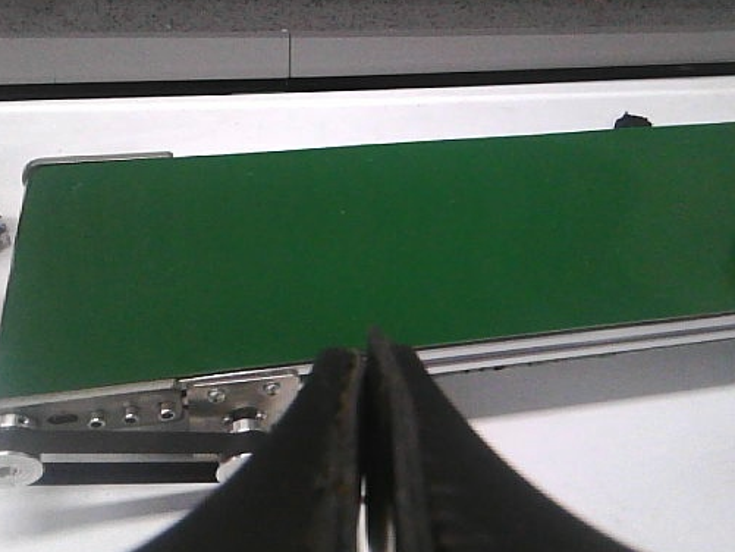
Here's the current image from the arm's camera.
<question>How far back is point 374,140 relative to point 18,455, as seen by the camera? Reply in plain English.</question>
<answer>From the viewpoint, point 374,140 is farther than point 18,455 by approximately 25.8 cm.</answer>
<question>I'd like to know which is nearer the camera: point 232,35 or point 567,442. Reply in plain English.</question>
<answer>Of the two, point 232,35 and point 567,442, the one nearest the camera is point 567,442.</answer>
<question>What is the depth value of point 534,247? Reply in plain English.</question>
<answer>The distance from the camera to point 534,247 comes out to 38.3 cm.</answer>
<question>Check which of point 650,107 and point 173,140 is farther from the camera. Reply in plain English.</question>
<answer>Out of point 650,107 and point 173,140, the one further from the camera is point 650,107.</answer>
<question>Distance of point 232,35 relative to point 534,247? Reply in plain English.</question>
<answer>The estimated distance from point 232,35 to point 534,247 is 29.1 cm.</answer>
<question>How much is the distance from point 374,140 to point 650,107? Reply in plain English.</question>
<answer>The distance of point 374,140 from point 650,107 is about 24.2 cm.</answer>
